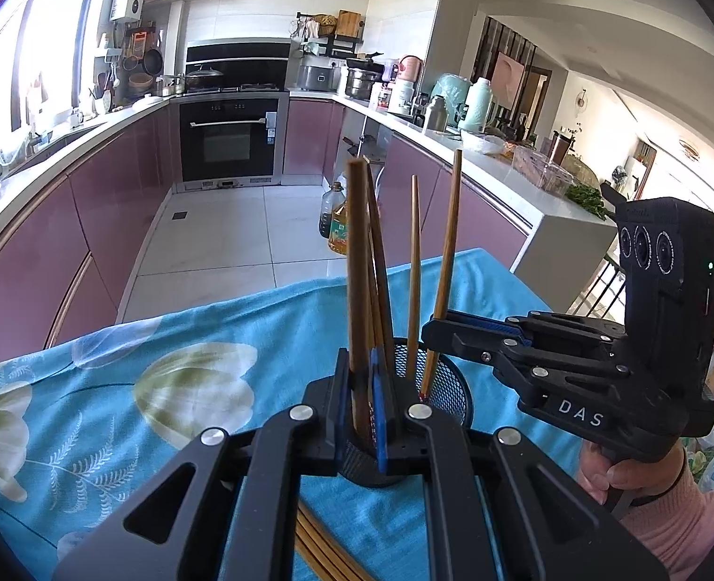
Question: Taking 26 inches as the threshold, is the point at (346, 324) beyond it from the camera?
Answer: No

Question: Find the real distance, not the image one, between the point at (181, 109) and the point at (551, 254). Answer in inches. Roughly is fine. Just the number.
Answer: 90

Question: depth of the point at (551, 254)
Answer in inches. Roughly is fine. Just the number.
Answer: 25

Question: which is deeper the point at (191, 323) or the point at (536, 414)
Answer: point at (191, 323)

